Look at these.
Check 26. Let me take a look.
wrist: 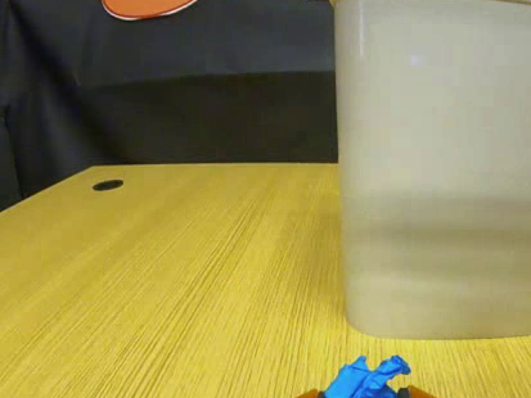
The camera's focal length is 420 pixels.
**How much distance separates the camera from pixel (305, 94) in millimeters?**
647

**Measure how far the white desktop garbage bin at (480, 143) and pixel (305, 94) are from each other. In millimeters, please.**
488

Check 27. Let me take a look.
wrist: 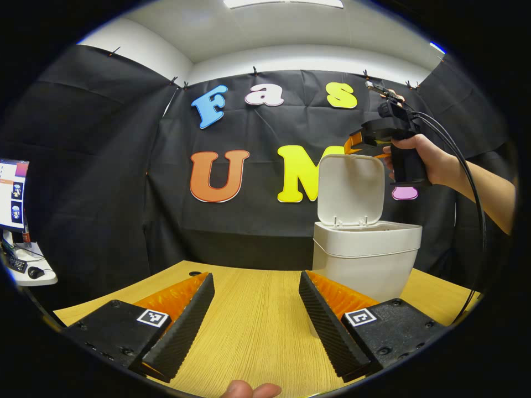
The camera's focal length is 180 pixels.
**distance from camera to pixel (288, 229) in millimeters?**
712

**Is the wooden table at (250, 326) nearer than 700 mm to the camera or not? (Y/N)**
Y

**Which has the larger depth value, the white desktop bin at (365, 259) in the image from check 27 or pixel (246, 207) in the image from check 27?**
pixel (246, 207) in the image from check 27

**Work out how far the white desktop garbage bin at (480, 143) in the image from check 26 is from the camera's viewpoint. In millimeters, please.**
189

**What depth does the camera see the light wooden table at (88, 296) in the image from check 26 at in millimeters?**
326

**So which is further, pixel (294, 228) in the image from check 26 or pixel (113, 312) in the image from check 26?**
pixel (294, 228) in the image from check 26

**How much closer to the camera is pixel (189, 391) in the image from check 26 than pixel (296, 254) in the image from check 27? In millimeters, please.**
461

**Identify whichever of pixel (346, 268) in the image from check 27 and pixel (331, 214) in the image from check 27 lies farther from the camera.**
pixel (331, 214) in the image from check 27

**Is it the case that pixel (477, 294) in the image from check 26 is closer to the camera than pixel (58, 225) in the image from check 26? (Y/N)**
Y

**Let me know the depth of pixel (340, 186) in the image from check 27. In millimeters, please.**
413

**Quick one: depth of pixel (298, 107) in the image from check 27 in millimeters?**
796

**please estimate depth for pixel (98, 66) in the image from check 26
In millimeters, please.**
728

